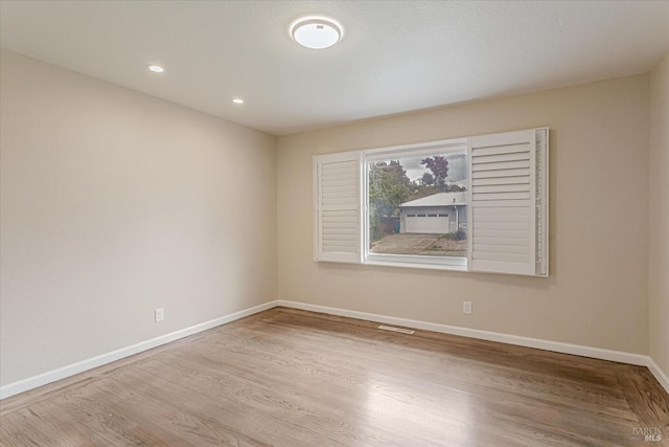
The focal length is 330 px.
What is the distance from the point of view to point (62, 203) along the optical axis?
2627 millimetres

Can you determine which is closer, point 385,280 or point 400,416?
point 400,416

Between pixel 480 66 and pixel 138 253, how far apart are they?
3.45 metres

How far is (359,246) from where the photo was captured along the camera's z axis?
13.6ft

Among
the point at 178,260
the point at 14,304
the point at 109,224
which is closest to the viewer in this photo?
the point at 14,304

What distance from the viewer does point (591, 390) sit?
2373 millimetres

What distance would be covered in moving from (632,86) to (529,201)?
3.97 ft

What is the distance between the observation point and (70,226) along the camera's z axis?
2676mm

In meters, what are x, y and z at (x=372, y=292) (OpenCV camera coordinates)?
(0.48, 0.86, 4.10)

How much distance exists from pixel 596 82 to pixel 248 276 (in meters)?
4.25

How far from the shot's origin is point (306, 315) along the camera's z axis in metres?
4.37

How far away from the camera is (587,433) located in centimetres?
191

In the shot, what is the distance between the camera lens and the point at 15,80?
7.86 feet

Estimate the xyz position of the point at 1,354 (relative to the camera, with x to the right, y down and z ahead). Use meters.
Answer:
(-2.36, 0.92, 2.32)

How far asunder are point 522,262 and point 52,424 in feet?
12.5

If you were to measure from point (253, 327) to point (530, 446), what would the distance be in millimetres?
2926

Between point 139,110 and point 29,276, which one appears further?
point 139,110

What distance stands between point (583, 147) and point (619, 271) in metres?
1.13

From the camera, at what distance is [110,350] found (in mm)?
2938

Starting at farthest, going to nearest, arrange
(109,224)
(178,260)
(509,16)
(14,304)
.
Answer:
(178,260), (109,224), (14,304), (509,16)

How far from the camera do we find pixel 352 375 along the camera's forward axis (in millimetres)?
2672

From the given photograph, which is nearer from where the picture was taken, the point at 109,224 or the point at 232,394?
the point at 232,394

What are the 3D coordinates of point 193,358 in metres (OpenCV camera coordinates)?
(-1.29, 1.24, 3.01)
